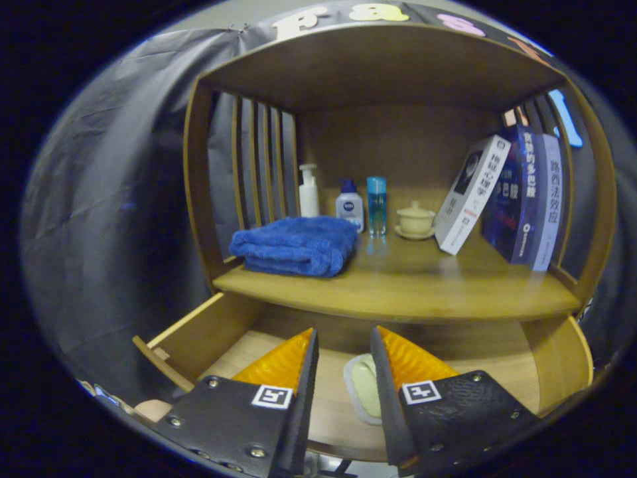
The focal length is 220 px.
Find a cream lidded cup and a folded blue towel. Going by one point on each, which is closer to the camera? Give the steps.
Cream lidded cup: pixel (415, 219), depth ≈ 38.9 cm
Folded blue towel: pixel (295, 245), depth ≈ 27.6 cm
Compare the depths: 27.6 < 38.9
Closer: folded blue towel
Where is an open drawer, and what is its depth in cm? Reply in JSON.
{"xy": [199, 335], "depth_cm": 23.4}
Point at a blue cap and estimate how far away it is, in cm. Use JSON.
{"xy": [348, 187], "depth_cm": 44.2}
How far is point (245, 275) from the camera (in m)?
0.301
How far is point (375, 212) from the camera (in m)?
0.430
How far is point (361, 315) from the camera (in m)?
0.213
